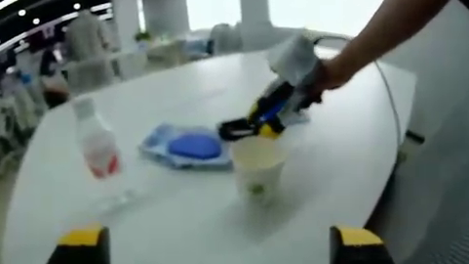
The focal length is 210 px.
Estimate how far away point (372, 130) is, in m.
0.42
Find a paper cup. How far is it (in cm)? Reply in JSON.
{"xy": [259, 157], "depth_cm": 27.9}
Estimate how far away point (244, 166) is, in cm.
24.3
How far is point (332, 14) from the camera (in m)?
1.86
